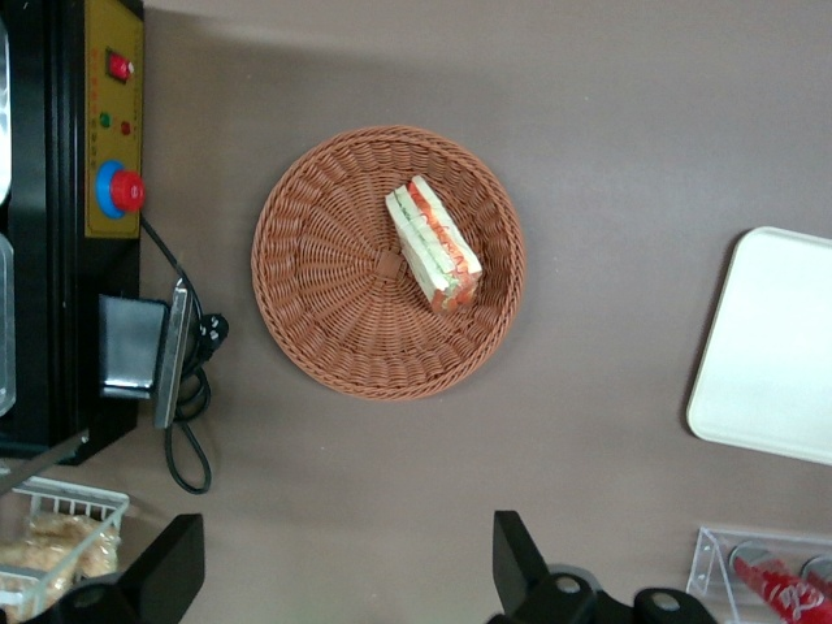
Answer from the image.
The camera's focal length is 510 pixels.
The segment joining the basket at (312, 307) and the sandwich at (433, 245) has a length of 17.5 cm.
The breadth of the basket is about 29.3 cm.
